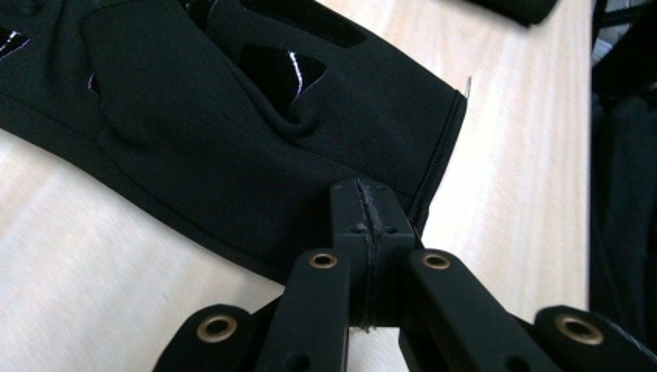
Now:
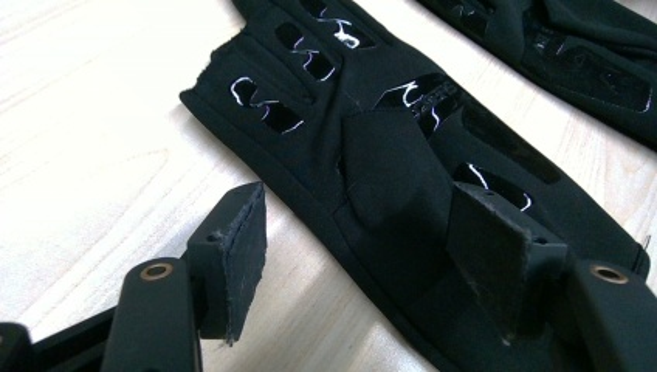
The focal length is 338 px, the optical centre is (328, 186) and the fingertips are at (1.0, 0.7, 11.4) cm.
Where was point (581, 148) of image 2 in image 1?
[415, 19]
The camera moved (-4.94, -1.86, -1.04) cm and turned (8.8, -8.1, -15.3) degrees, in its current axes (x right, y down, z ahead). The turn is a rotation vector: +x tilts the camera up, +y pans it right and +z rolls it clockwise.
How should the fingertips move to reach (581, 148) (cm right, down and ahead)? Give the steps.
In image 1: (415, 19)
Lens distortion: small
Without the rotation = (415, 19) rotated by (-8.8, 8.1, 15.3) degrees = (496, 106)
Shift in x = 496 - 581 = -85 px
Pixels from centre = 496 - 328 = 168 px
Depth = (focal length * move right - pixels from centre * move ahead) / shift = (338 * (-4.94) - 168 * (-1.04)) / (-85) = (-1669.72 - (-174.72)) / (-85) = -1495 / (-85) = 17.6 cm
Right of the camera ~ 13.4 cm
Down from the camera ~ -2.0 cm
From the fingertips = (right, down, depth) - fingertips = (13.4, -2.0, 17.6) - (1.0, 0.7, 11.4) = (12.4, -2.7, 6.2) cm
Between the fingers? no
